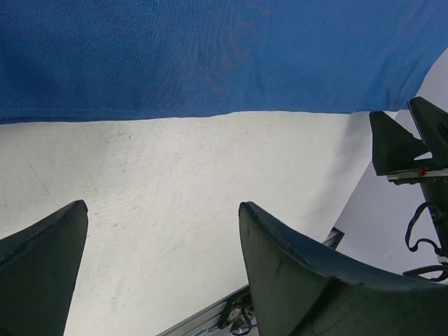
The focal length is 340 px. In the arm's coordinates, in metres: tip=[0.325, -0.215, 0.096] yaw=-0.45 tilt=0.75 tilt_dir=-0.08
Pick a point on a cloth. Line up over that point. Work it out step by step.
Cloth: pixel (23, 37)
Where the gripper would land: (80, 136)
Gap right in the image: about -0.025 m
Gap up in the image: about 0.066 m
Image right, in the arm's axes = (cos(yaw), sin(yaw)) = (cos(-0.45), sin(-0.45)) = (0.900, -0.435)
Image up, in the arm's axes = (-sin(yaw), cos(yaw)) = (0.435, 0.900)
Move = gap right * image right + gap up * image up = -0.025 * (0.900, -0.435) + 0.066 * (0.435, 0.900) = (0.006, 0.070) m
Goal = tip + move = (0.325, -0.215) + (0.006, 0.070) = (0.331, -0.145) m
Distance to move = sqrt(0.006^2 + 0.070^2) = 0.070 m
Lined up already (within 0.02 m)? 0.070 >= 0.02, so no
